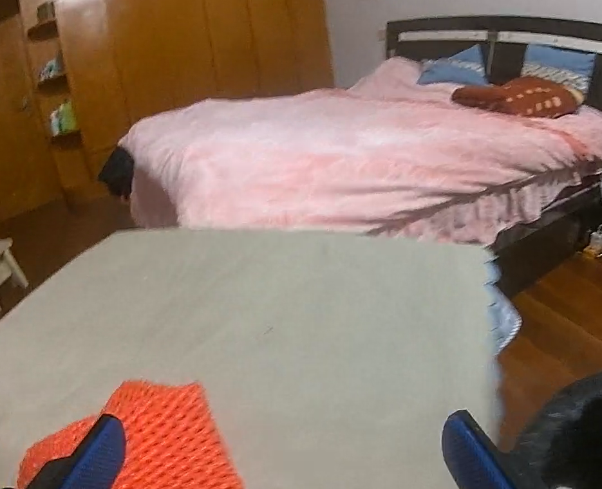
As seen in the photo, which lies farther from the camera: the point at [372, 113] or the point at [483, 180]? the point at [372, 113]
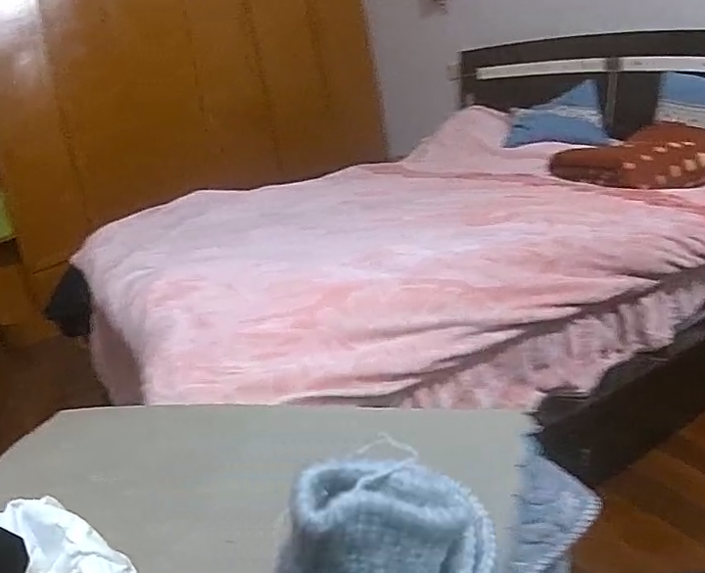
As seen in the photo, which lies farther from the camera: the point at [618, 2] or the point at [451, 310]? the point at [618, 2]
